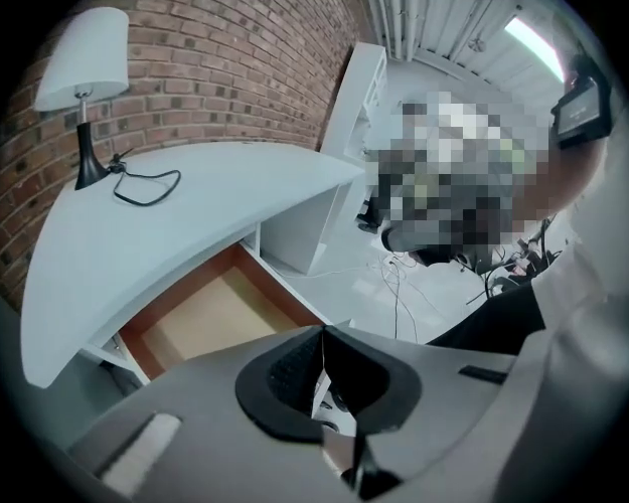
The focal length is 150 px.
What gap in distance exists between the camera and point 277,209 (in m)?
0.206

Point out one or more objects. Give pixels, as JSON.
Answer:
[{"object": "lamp", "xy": [84, 67]}]

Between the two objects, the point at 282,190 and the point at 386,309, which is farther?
the point at 386,309

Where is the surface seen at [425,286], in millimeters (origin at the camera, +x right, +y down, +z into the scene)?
(1173, 371, 1379)

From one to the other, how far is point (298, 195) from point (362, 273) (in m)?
1.166

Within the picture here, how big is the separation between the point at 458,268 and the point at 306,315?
9.522 ft

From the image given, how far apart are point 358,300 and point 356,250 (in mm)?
576

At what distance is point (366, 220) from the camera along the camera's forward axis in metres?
1.995

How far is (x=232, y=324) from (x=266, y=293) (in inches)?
4.12

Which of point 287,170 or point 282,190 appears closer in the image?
point 282,190

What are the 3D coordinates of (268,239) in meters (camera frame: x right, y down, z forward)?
(-0.332, -0.083, 1.071)

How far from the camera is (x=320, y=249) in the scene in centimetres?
128.2

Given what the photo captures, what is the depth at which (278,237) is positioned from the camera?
1.015 metres

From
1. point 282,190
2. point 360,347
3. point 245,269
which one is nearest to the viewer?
point 360,347

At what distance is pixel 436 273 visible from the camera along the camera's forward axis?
162.5 centimetres

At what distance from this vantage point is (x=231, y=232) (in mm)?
150

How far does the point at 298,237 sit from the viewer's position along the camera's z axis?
0.940 m

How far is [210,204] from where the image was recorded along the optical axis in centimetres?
16.3
